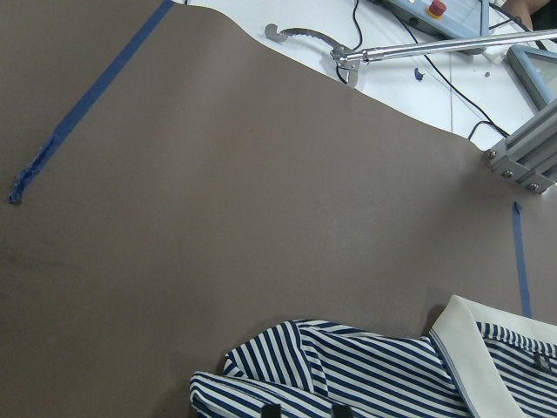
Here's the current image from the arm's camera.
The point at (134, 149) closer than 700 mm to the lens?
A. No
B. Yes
B
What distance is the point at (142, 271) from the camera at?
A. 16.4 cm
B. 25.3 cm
B
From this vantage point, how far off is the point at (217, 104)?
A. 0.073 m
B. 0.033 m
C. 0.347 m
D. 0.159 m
C
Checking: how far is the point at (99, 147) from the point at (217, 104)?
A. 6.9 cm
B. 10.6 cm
B
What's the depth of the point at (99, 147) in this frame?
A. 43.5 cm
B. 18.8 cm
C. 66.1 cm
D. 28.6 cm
D
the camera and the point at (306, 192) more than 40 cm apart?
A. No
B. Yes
A
